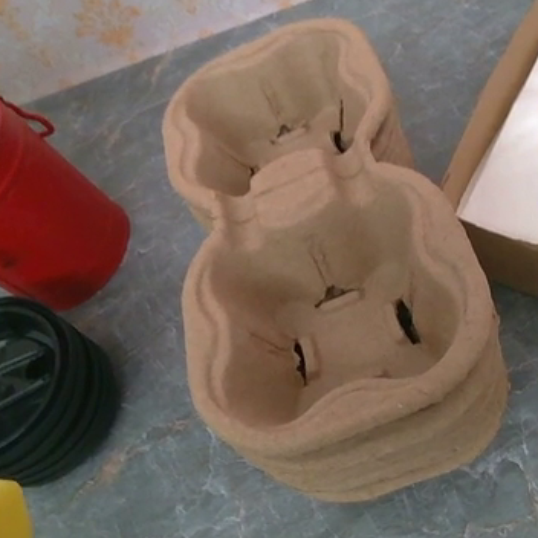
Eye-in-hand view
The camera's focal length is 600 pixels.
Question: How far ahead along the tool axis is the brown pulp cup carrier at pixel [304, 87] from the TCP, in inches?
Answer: Approximately 9.9 inches.

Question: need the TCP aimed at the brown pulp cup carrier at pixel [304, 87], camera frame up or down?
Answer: Direction: up.

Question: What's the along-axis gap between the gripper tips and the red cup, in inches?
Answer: Approx. 9.8 inches.

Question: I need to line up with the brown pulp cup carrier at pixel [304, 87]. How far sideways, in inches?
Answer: Probably 0.4 inches left.

